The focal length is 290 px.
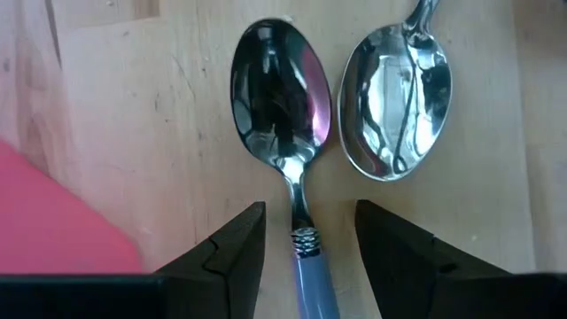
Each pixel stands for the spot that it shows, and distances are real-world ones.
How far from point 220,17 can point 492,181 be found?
4.61 inches

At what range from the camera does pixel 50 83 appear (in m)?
0.11

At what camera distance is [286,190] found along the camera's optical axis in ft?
0.36

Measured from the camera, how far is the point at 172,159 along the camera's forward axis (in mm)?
111

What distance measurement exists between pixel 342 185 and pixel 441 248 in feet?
0.14

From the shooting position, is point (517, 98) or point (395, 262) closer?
point (395, 262)

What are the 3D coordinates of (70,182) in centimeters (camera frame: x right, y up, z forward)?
(-8.6, -0.8, 11.4)

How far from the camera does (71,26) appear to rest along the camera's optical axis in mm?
110

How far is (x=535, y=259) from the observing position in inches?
4.13

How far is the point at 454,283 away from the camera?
2.14 inches

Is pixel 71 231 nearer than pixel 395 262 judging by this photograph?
No

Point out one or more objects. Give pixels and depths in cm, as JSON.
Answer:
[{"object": "blue-handled spoon", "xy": [282, 98], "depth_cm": 9.5}]

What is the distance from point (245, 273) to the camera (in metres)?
0.07

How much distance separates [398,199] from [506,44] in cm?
6.7

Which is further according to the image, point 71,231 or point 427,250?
point 71,231

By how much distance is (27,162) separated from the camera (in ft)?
0.38

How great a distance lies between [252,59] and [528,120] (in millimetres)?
100

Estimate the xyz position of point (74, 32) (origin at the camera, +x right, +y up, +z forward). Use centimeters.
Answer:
(-8.2, 5.0, 11.0)
